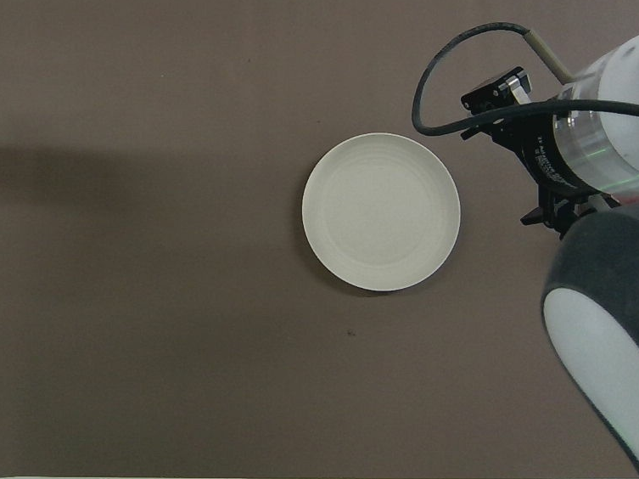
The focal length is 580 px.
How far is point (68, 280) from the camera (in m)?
0.844
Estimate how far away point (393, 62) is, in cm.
87.9
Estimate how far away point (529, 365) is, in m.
0.829
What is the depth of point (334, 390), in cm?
82.5
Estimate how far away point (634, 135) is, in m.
0.301
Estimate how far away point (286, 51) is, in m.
0.881
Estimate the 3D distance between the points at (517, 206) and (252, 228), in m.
0.388
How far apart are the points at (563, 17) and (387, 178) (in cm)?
37.1
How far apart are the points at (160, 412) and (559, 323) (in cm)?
66.8
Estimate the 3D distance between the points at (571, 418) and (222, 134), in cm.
63.9
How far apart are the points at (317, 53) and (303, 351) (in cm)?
44.1
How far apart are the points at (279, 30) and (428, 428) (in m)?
0.615
